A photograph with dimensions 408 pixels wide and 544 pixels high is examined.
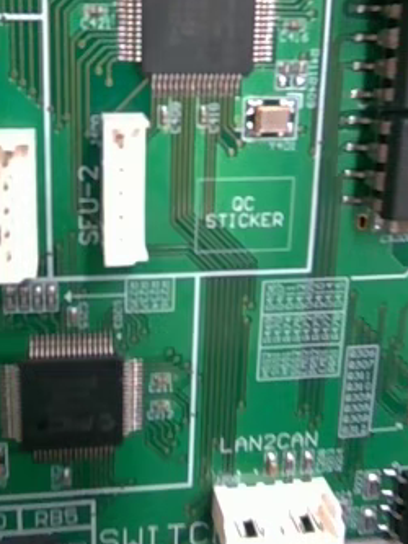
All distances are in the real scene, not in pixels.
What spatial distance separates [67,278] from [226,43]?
0.084 ft

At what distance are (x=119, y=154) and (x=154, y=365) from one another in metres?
0.023

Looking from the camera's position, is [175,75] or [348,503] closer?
[175,75]

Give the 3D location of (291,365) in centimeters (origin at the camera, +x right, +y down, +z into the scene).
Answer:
(0.9, 0.9, 6.8)

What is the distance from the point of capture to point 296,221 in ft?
0.205

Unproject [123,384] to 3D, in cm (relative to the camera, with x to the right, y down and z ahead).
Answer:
(-0.8, 1.1, 6.4)

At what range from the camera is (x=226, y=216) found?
61 mm

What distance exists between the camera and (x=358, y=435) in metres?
0.073

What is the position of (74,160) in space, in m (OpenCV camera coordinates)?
(-0.012, -0.010, 0.056)

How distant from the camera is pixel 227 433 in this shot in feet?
0.229

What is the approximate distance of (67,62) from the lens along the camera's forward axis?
2.07 inches

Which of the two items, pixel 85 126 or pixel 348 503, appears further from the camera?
pixel 348 503

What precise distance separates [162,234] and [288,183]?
0.013 metres

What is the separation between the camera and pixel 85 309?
0.201 feet

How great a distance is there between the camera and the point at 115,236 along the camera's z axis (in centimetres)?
5.5

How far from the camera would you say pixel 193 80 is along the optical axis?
55 mm

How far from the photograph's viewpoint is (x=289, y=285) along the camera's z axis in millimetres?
65

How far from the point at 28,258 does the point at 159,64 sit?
0.020m

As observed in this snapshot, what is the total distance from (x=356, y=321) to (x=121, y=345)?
0.024 m
